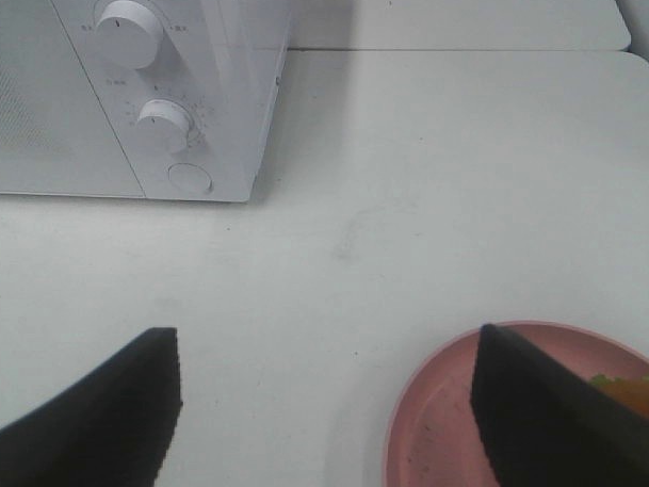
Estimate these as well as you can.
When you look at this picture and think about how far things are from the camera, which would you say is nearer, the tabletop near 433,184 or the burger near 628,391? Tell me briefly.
Should be the burger.
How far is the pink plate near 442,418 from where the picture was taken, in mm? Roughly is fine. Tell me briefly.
Estimated at 362 mm.
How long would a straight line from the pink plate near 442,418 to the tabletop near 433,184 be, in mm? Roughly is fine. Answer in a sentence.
They're about 212 mm apart.
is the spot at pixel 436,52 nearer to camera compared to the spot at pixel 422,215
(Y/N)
N.
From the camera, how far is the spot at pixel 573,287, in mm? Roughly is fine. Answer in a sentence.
The spot at pixel 573,287 sits about 418 mm away.
